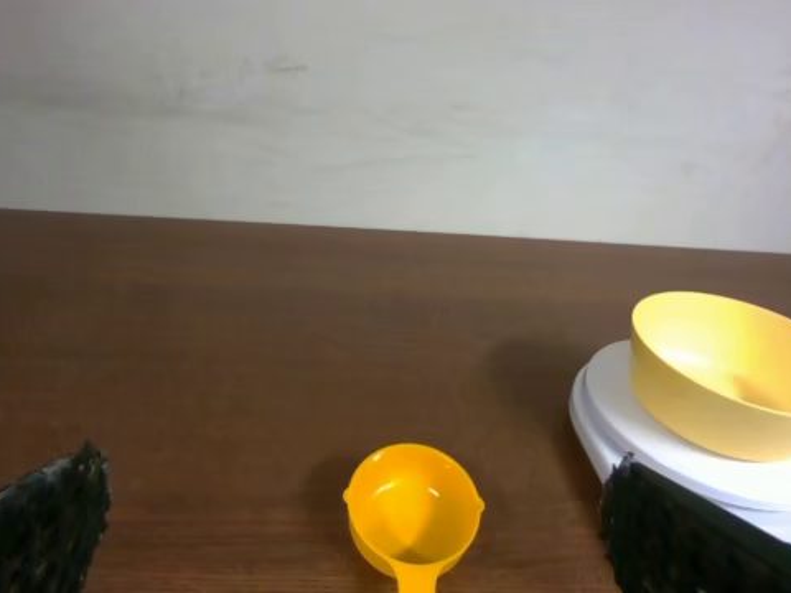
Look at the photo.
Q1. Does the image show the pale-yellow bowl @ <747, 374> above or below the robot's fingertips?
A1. above

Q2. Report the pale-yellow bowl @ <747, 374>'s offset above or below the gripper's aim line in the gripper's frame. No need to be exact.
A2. down by 12 centimetres

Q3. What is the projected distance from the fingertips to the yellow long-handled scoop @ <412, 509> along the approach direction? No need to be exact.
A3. 13 centimetres

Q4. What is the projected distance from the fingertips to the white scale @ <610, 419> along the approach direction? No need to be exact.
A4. 18 centimetres

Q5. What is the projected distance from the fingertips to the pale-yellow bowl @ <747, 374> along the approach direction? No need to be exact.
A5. 22 centimetres

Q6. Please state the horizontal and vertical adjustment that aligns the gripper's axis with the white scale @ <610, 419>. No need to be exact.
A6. right by 15 centimetres; down by 13 centimetres

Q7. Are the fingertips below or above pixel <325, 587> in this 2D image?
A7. above

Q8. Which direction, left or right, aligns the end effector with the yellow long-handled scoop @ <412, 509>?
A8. right

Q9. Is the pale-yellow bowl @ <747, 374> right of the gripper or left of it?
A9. right

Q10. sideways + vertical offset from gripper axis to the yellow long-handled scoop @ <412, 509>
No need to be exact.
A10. right by 3 centimetres; down by 15 centimetres

